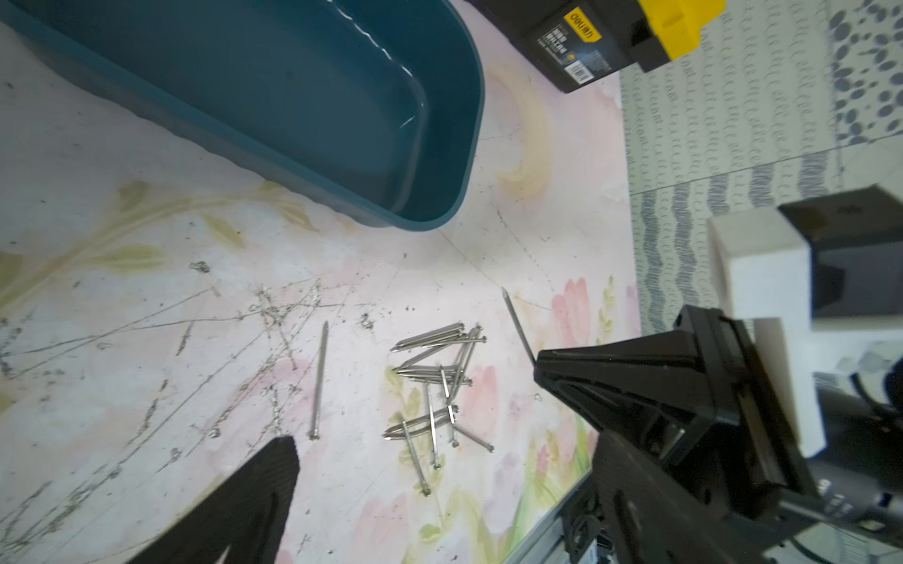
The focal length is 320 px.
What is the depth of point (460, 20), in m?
0.235
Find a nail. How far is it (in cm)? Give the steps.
Location: (415, 459)
Opposite edges: (401, 422), (428, 496)
Span in pixels = sqrt((428 - 401)^2 + (496 - 422)^2) = 79 px
Actual span: about 7.0 cm
Depth = focal length * actual span / span in pixels = 320 * 7.0 / 79 = 28.4 cm
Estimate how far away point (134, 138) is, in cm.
16.8
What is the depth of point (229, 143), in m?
0.141
